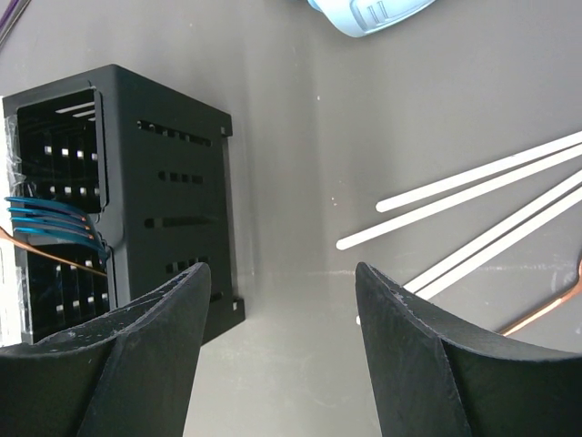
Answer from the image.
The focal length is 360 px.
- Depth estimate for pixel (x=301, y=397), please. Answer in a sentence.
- The camera is 0.311 metres from pixel (x=301, y=397).
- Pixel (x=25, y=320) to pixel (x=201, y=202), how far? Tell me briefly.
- About 0.145 metres.
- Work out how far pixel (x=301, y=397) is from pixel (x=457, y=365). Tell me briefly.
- Around 0.282 metres, point to point.
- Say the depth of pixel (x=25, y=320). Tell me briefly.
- Roughly 0.244 metres from the viewpoint.
